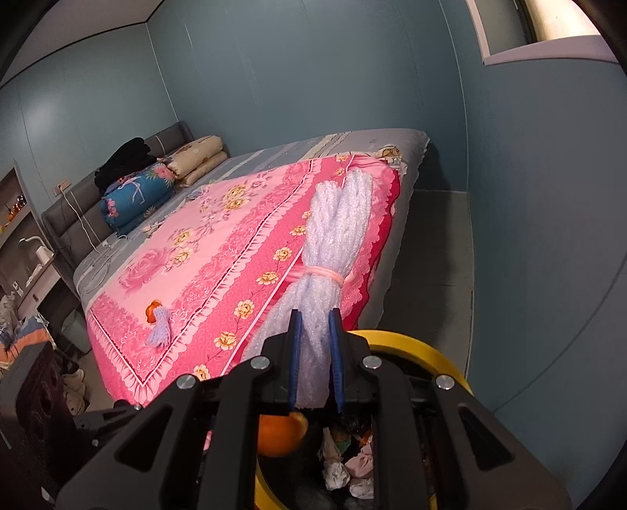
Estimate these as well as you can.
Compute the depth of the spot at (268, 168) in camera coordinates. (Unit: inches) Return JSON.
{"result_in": 53.5}

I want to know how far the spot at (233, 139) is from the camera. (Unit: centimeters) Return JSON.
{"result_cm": 204.0}

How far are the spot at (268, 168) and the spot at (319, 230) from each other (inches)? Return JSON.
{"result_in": 53.1}

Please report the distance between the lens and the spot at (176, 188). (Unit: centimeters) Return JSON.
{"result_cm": 182.9}

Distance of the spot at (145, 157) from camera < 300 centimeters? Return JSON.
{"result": true}

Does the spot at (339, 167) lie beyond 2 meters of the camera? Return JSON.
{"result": false}

